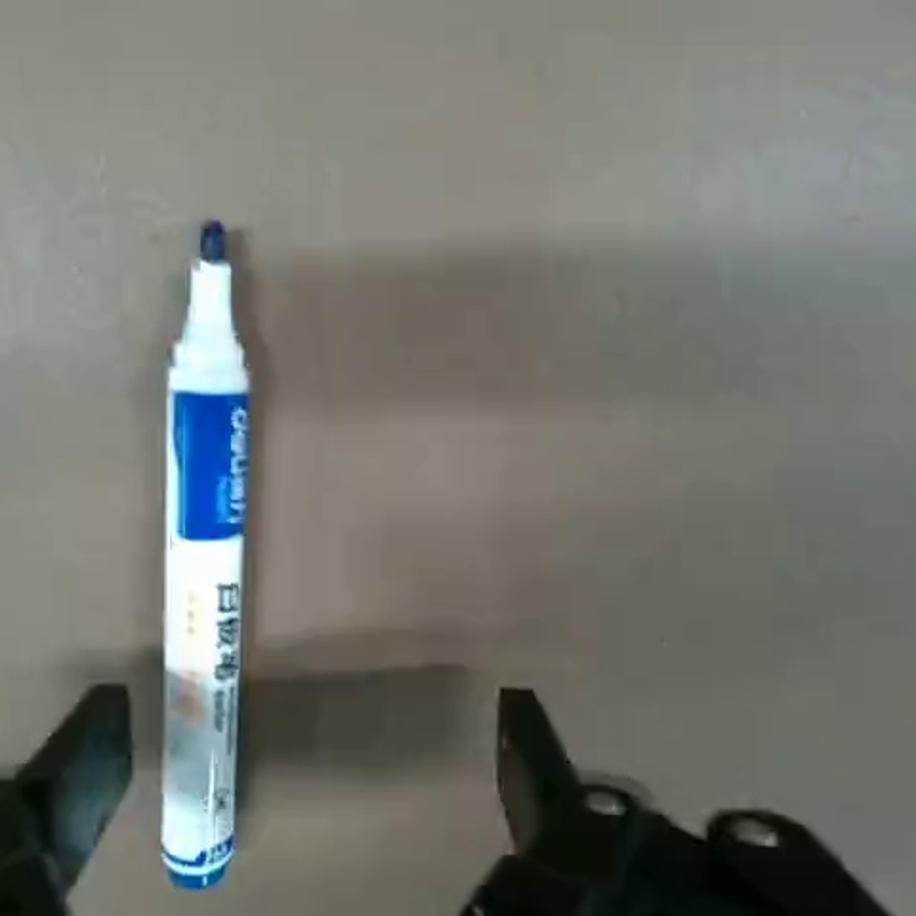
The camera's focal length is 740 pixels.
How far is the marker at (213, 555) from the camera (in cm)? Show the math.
Real size ≈ 1.5 cm
Edges: (165, 554), (244, 556)
Size in pixels = √((244 - 165)² + (556 - 554)²) = 79 px
Depth = focal length × real size / size in pixels = 740 × 1.5 / 79 = 14.1 cm
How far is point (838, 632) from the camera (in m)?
0.163
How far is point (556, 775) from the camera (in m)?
0.109
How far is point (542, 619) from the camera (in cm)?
16.1
